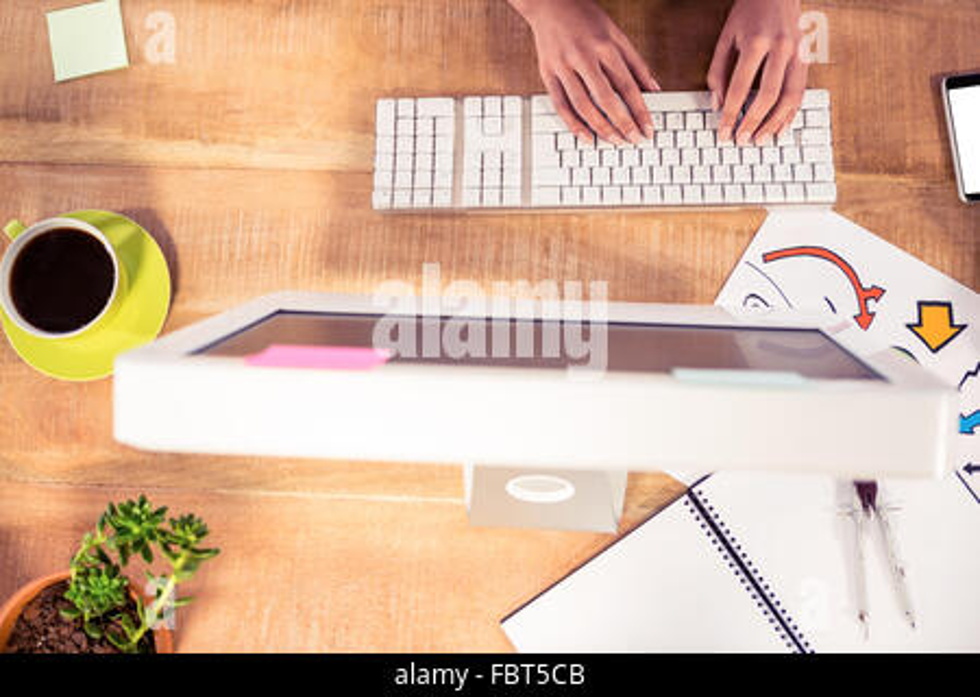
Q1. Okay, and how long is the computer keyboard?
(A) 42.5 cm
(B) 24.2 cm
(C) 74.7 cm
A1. (A) 42.5 cm

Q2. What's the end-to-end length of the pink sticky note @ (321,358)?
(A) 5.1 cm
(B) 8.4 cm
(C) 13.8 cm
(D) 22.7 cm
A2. (B) 8.4 cm

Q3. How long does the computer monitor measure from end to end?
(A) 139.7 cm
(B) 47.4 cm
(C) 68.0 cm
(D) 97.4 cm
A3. (B) 47.4 cm

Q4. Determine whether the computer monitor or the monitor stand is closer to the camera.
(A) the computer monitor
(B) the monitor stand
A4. (A) the computer monitor

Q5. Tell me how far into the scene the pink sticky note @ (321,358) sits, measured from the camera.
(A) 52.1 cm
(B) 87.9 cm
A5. (A) 52.1 cm

